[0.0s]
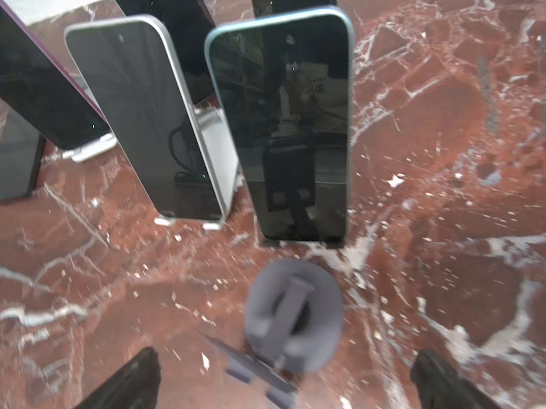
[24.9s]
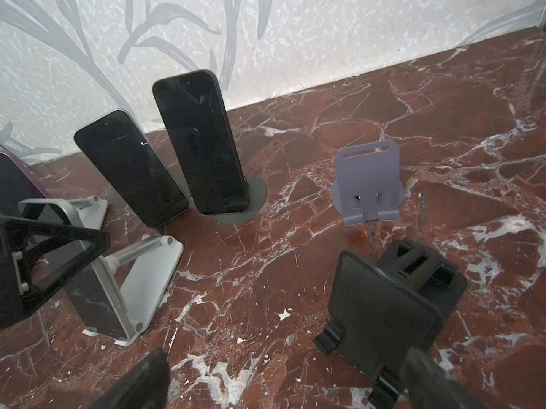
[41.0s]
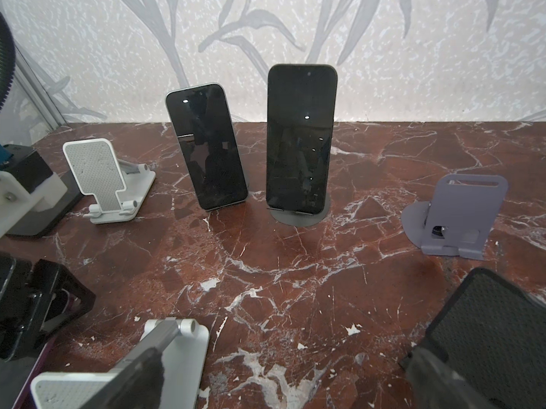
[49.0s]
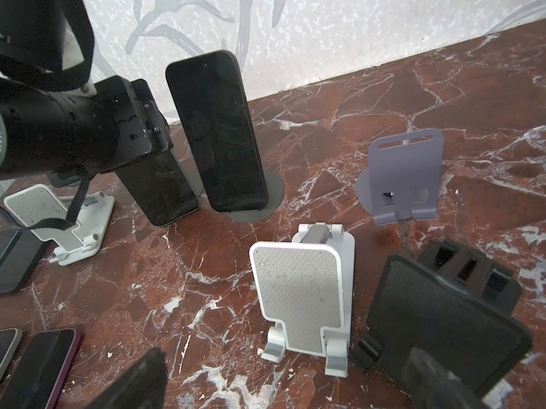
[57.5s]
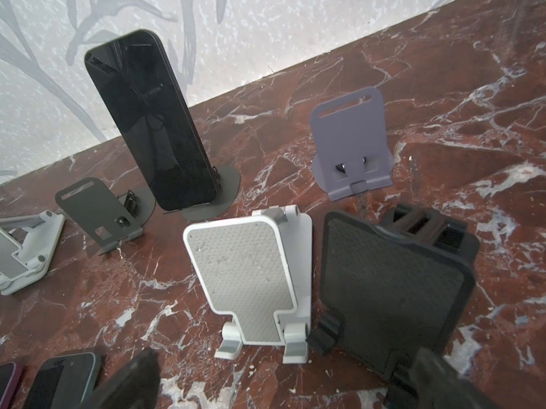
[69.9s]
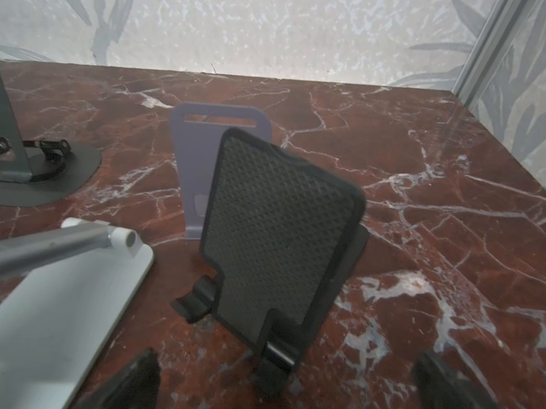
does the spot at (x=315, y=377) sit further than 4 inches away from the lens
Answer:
Yes.
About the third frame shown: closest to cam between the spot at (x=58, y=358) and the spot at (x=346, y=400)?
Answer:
Of the spot at (x=58, y=358) and the spot at (x=346, y=400), the camera is closer to the spot at (x=346, y=400).
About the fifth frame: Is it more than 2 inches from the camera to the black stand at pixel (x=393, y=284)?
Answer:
Yes.
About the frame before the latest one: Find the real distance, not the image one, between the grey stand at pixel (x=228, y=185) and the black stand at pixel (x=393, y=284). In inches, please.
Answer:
A string stretched from the grey stand at pixel (x=228, y=185) to the black stand at pixel (x=393, y=284) would measure 9.5 inches.
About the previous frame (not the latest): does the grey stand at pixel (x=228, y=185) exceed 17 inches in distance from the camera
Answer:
No.
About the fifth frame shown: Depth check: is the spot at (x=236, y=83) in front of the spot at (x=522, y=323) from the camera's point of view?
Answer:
No.
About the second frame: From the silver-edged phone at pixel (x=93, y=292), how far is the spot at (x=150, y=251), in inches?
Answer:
The silver-edged phone at pixel (x=93, y=292) and the spot at (x=150, y=251) sit about 3.8 inches from each other.
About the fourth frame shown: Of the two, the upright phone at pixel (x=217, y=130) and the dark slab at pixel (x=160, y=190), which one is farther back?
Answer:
From the camera's viewpoint, the farther of the upright phone at pixel (x=217, y=130) and the dark slab at pixel (x=160, y=190) is the dark slab.
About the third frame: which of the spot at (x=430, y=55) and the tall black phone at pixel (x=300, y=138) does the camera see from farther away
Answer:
Ranking the spot at (x=430, y=55) and the tall black phone at pixel (x=300, y=138) by depth, the farther comes out as the spot at (x=430, y=55).
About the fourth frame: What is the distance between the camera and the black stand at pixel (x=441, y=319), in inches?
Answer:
The z-distance from the camera to the black stand at pixel (x=441, y=319) is 5.2 inches.
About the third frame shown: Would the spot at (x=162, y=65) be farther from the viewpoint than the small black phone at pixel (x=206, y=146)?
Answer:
Yes.
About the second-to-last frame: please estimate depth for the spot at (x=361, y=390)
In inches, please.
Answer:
Looking through the camera, the spot at (x=361, y=390) is about 6.4 inches away.
